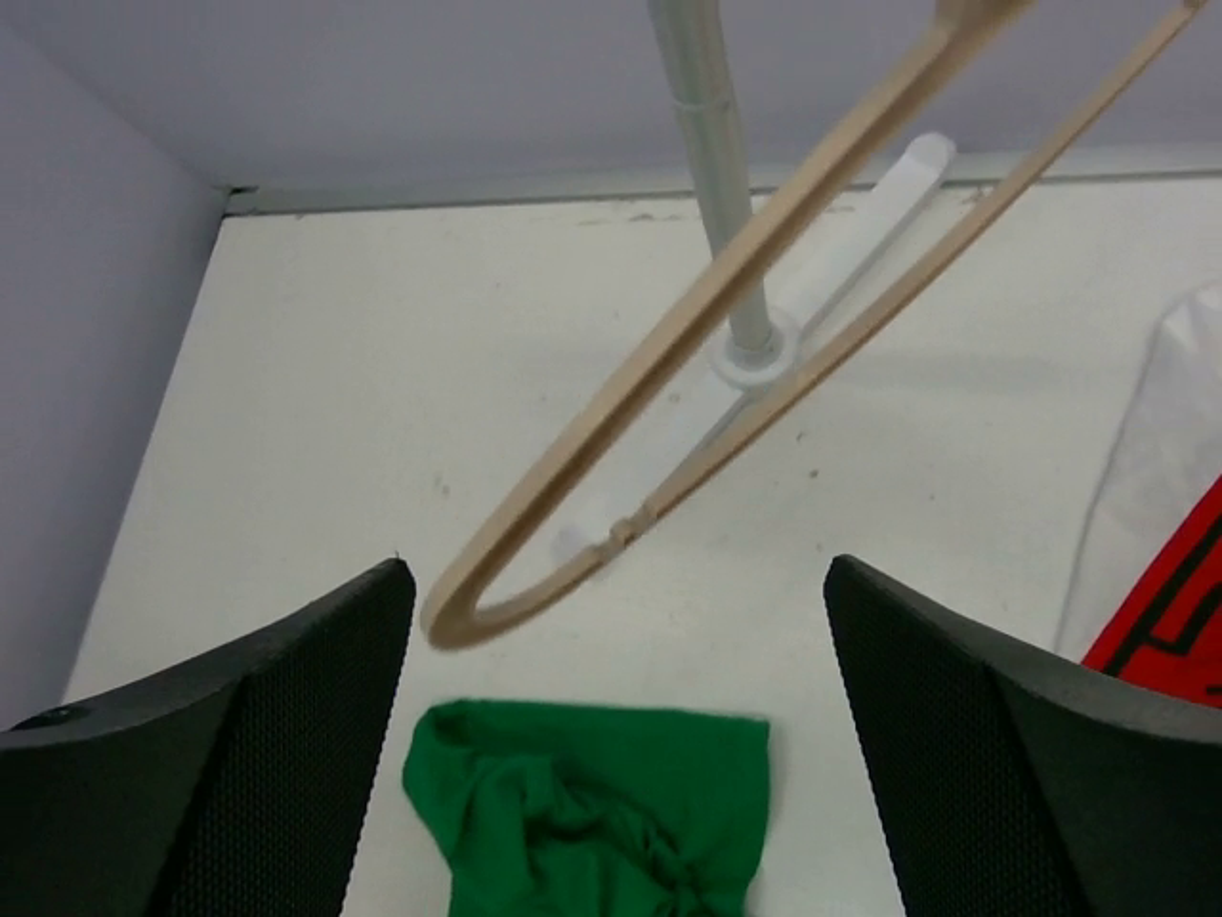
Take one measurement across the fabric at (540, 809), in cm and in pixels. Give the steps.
Actual size ≈ 19.7 cm
Edge pixels: (417, 809), (768, 809)
Size in the image = 768 - 417 = 351 px
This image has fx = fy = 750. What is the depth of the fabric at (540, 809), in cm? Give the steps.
Distance = focal length × actual size / size in the image = 750 × 19.7 / 351 = 42.1 cm
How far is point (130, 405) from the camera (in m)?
0.69
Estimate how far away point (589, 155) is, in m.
0.59
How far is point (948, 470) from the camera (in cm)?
45.3
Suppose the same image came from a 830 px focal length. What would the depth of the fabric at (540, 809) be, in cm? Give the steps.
Distance = focal length × actual size / size in the image = 830 × 19.7 / 351 = 46.6 cm
